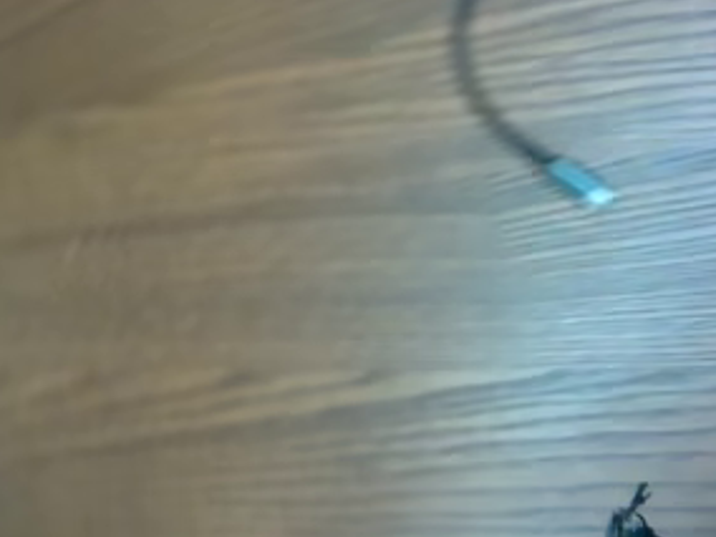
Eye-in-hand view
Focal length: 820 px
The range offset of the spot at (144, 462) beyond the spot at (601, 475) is 8.8 cm.
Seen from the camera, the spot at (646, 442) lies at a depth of 36.3 cm.
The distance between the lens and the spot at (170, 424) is 45.0 cm.
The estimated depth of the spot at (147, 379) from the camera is 45.8 cm.
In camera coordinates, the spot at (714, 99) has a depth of 36.0 cm.
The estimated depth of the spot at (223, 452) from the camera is 43.7 cm.
